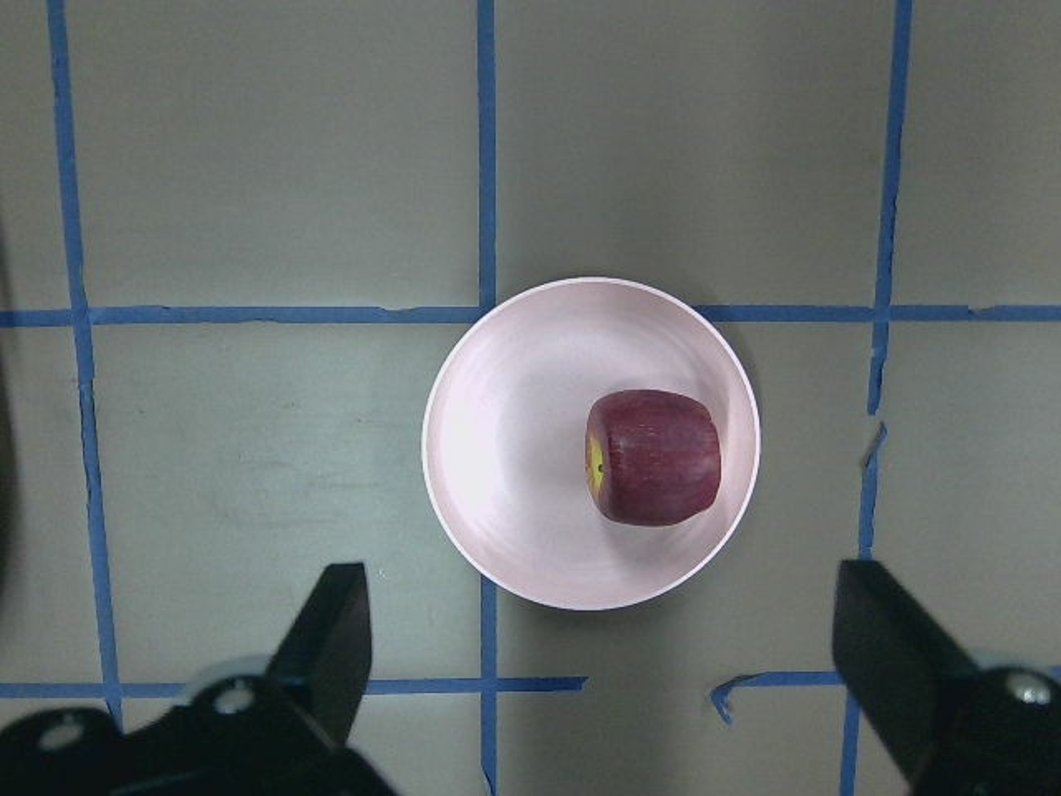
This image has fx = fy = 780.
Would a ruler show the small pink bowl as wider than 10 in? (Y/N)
N

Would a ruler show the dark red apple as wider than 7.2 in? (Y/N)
N

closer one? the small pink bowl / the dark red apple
the dark red apple

